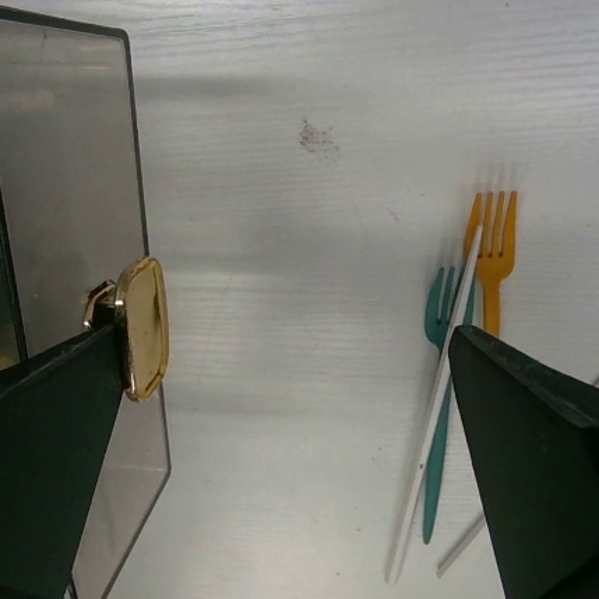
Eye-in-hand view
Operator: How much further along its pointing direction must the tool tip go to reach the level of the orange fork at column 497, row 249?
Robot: Estimated 3.5 inches.
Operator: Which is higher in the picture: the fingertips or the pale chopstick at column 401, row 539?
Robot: In the picture, the fingertips appear higher than the pale chopstick at column 401, row 539.
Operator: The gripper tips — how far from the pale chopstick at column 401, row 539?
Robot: 8.9 inches in a straight line.
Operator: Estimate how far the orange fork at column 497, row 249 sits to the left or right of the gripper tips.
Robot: My estimate is 3.6 inches right.
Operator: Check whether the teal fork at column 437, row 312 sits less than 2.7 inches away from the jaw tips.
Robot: no
